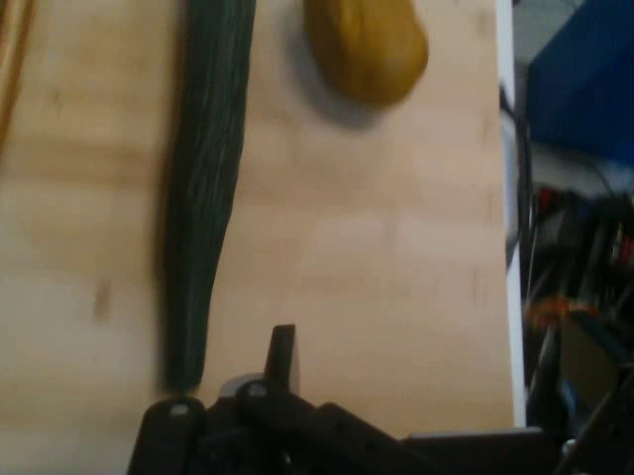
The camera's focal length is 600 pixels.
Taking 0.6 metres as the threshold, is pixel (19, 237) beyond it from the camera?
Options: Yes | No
No
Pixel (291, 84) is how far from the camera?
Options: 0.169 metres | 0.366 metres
0.366 metres
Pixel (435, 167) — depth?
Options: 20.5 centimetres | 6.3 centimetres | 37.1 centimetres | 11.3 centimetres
37.1 centimetres
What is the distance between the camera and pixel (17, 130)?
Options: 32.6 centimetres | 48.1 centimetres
32.6 centimetres
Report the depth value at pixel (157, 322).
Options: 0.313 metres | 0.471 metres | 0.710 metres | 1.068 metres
0.313 metres
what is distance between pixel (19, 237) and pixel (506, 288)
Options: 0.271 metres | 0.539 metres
0.271 metres
